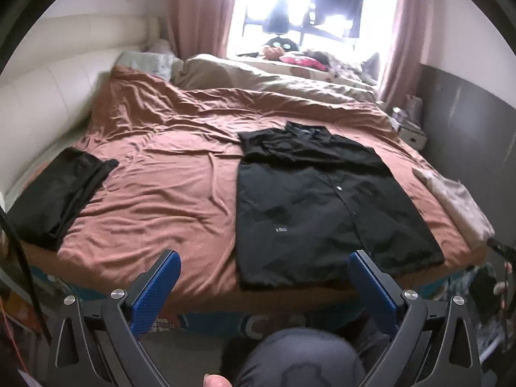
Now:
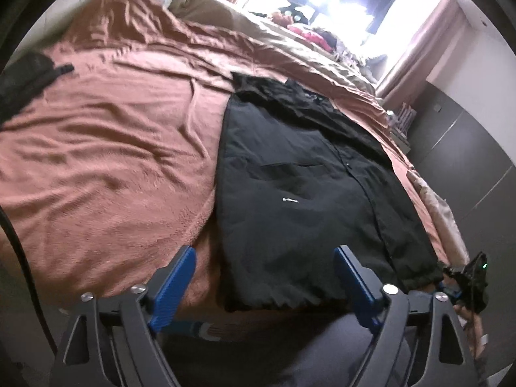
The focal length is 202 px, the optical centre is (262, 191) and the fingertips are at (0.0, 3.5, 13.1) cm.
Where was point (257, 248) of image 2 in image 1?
[256, 260]
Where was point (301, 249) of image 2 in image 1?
[284, 257]
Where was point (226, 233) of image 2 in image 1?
[240, 254]
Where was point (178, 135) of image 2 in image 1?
[209, 203]
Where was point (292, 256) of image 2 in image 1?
[277, 261]
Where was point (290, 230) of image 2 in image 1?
[279, 248]
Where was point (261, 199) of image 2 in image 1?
[260, 233]
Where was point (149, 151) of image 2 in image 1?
[195, 218]
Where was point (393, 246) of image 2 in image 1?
[373, 244]
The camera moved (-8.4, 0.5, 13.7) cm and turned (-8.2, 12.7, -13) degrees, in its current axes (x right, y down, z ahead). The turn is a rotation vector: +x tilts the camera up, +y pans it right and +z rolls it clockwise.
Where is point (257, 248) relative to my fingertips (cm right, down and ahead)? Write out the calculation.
Same point in image 1: (256, 260)
Lens distortion: small
With the camera's turn undone = (256, 260) rotated by (8.2, -12.7, 13) degrees = (199, 223)
Parallax in x = 199 - 257 = -58 px
Pixels from centre = 199 - 262 = -63 px
Depth = (focal length · move right - pixels from centre · move ahead) / parallax = (202 · (-8.4) - (-63) · 13.7) / (-58) = (-1696.8 - (-863.1)) / (-58) = -833.7 / (-58) = 14.4 cm
Right of the camera = (x - centre x) · depth / focal length = (257 - 262) · 14.4 / 202 = -0.4 cm
Down from the camera = (y - centre y) · depth / focal length = (248 - 191) · 14.4 / 202 = 4.1 cm
From the fingertips = (right, down, depth) - fingertips = (-0.4, 4.1, 14.4) - (0.0, 3.5, 13.1) = (-0.4, 0.6, 1.3) cm
Would the fingertips close on that exact spot? maybe
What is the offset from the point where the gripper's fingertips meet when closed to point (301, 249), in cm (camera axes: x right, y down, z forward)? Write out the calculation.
Same point in image 1: (284, 257)
Lens distortion: small
With the camera's turn undone = (284, 257) rotated by (8.2, -12.7, 13) degrees = (228, 225)
Parallax in x = 228 - 301 = -73 px
Pixels from centre = 228 - 262 = -34 px
Depth = (focal length · move right - pixels from centre · move ahead) / parallax = (202 · (-8.4) - (-34) · 13.7) / (-73) = (-1696.8 - (-465.8)) / (-73) = -1231 / (-73) = 16.9 cm
Right of the camera ≈ 3.4 cm
Down from the camera ≈ 5.0 cm
From the fingertips = (right, down, depth) - fingertips = (3.4, 5.0, 16.9) - (0.0, 3.5, 13.1) = (3.4, 1.5, 3.8) cm
Would the fingertips close on that exact spot? no
